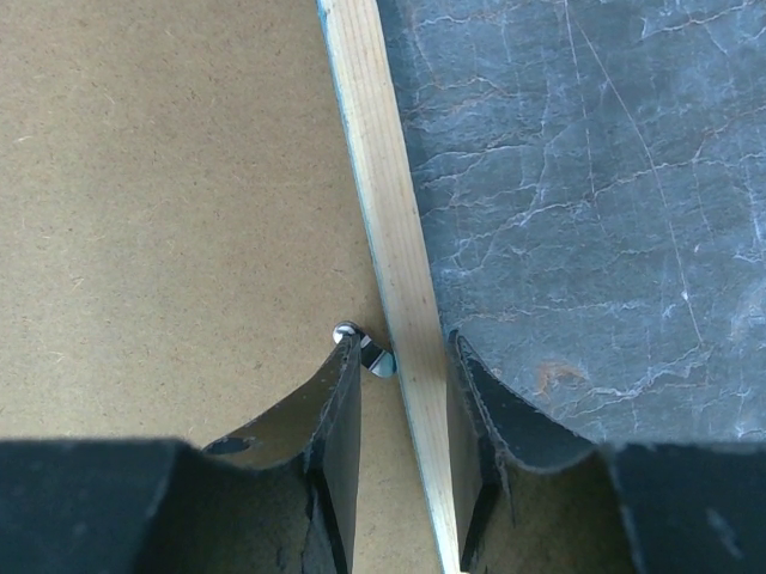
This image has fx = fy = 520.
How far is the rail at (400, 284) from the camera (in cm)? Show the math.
Real size: about 1.6 cm
Opposite edges: (378, 289), (431, 278)
Size in the image = sqrt((431 - 378)^2 + (289 - 278)^2) = 54 px
Distance from the camera = focal length * real size / size in the image = 520 * 1.6 / 54 = 15.4 cm
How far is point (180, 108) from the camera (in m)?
0.140
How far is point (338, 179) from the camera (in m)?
0.153
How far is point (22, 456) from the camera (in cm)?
3.4
